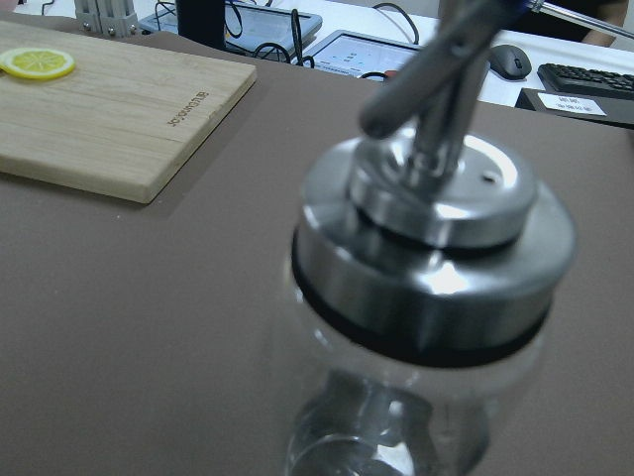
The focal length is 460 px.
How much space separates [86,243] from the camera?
0.977 feet

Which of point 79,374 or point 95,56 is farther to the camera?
point 95,56

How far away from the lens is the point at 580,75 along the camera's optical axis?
815 millimetres

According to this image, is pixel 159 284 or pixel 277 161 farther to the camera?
pixel 277 161

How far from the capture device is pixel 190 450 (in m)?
0.21

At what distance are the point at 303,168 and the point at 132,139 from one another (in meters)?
0.14

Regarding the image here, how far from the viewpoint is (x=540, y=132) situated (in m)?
0.47

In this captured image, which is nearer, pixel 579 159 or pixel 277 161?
pixel 277 161

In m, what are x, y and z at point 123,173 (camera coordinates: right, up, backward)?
(-0.141, 0.046, -0.332)

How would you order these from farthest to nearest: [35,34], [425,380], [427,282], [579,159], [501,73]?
[501,73]
[35,34]
[579,159]
[425,380]
[427,282]

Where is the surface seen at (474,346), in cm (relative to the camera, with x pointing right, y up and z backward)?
(2.5, -1.8, -7.5)

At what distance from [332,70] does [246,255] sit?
1.710 ft

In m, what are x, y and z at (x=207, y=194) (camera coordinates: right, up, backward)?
(-0.084, 0.032, -0.347)

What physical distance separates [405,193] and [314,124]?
0.38 meters

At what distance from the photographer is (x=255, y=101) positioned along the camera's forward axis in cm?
47.0

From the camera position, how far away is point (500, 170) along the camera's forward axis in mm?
82

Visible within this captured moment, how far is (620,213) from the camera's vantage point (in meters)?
0.38

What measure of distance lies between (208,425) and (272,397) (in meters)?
0.03

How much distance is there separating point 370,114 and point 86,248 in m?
0.27

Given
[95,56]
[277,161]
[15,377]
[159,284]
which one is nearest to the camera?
[15,377]

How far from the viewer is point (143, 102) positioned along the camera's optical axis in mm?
414

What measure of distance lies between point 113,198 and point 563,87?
0.76m

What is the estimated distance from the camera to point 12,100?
1.301ft
